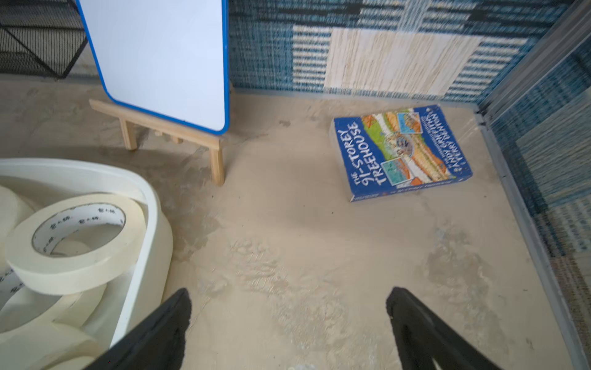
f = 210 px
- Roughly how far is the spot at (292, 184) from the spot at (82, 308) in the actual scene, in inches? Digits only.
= 11.4
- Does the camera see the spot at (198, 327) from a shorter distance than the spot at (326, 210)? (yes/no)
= yes
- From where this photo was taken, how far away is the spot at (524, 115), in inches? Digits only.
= 15.3
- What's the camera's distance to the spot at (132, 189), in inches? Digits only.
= 9.9
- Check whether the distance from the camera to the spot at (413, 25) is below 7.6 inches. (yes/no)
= no
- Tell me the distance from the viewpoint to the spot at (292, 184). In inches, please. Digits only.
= 13.6
